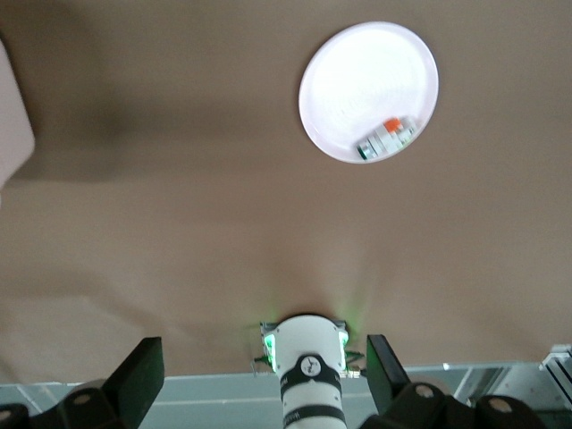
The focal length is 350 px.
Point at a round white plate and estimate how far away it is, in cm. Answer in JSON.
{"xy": [372, 75], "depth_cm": 46.0}
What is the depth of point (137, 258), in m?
0.634
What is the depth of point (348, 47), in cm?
43.8
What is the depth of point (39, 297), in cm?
68.5
